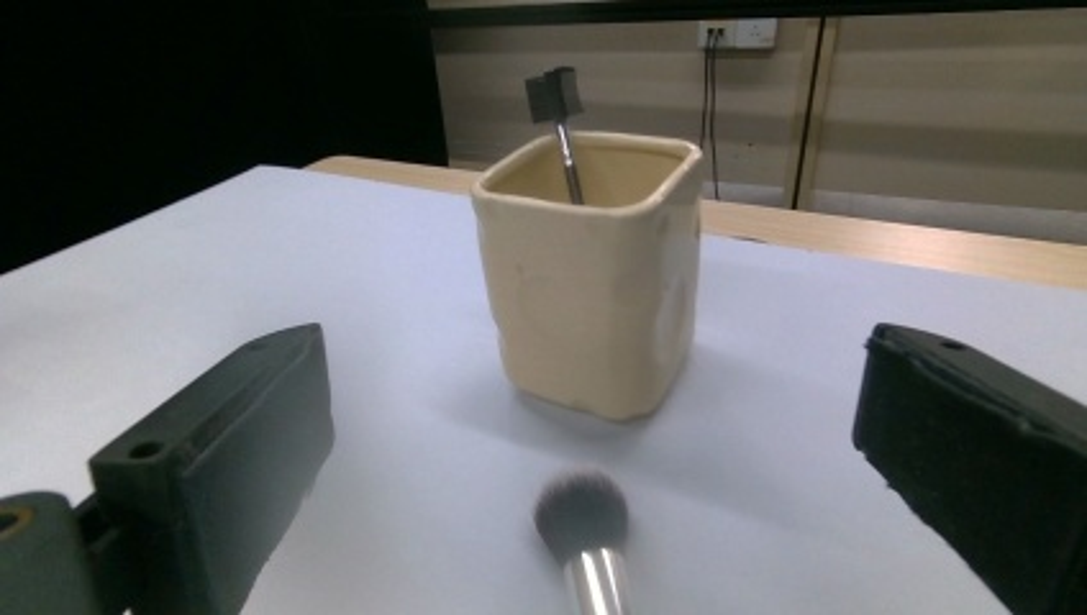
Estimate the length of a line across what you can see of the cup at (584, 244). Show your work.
True size: about 13.0 cm
Edges: (579, 407), (588, 131)
Size in the image = sqrt((588 - 579)^2 + (407 - 131)^2) = 276 px
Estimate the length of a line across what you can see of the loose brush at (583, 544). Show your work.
True size: about 2.9 cm
Edges: (544, 544), (624, 544)
Size in the image = 624 - 544 = 80 px
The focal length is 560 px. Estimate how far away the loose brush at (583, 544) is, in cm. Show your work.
Distance from the camera = focal length * true size / size in the image = 560 * 2.9 / 80 = 20.3 cm
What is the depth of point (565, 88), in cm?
26.5
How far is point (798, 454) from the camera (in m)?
0.231
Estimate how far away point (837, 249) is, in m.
0.399
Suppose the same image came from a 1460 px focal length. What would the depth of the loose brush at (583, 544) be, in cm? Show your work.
Distance from the camera = focal length * true size / size in the image = 1460 * 2.9 / 80 = 52.9 cm
